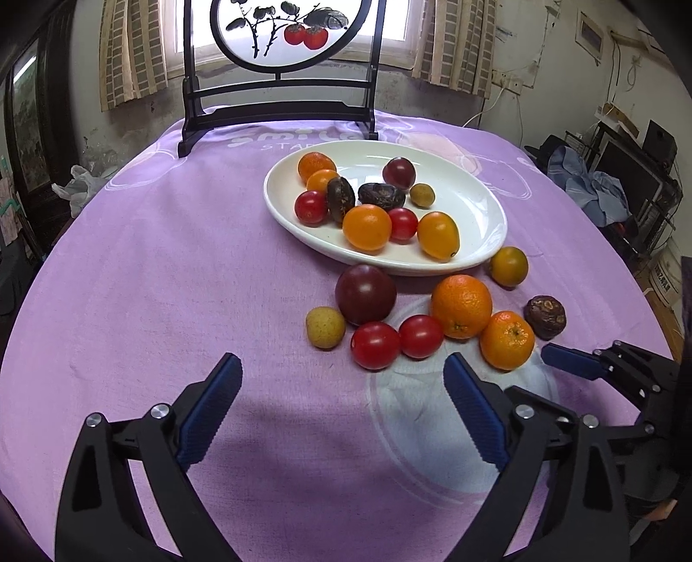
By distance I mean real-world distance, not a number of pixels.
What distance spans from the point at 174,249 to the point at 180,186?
0.126 metres

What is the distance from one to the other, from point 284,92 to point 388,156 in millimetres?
839

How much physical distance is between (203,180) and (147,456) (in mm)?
329

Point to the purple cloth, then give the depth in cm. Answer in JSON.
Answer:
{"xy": [173, 259], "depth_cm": 20.5}

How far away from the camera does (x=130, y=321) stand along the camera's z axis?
0.160 meters

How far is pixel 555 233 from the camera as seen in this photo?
0.967 feet

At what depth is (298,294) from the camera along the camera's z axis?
0.195 metres

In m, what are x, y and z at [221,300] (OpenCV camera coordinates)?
(-0.090, 0.012, 0.185)

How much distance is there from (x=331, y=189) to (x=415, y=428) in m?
0.192

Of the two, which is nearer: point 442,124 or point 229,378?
point 229,378

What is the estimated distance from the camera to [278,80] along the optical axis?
0.359 m

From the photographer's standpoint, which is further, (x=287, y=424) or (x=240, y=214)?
(x=240, y=214)

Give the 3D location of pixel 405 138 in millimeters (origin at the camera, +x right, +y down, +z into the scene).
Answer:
(117, -273, 435)

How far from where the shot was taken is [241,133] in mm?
416

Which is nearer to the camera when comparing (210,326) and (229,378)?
(229,378)

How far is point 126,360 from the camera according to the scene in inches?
5.54

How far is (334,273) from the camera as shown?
0.693ft

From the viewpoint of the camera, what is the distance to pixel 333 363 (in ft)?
0.534
